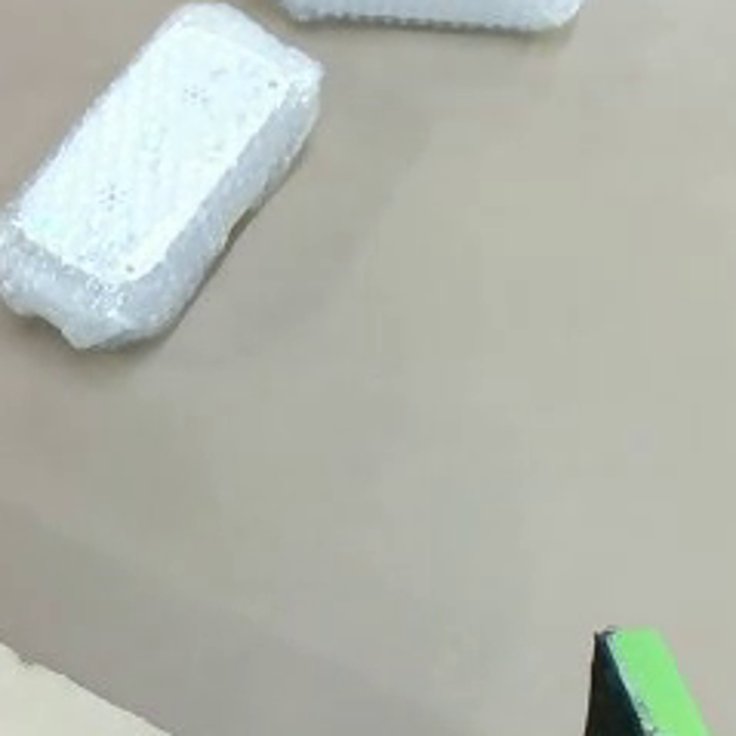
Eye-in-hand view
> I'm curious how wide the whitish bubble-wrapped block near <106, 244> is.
around 0.08 m
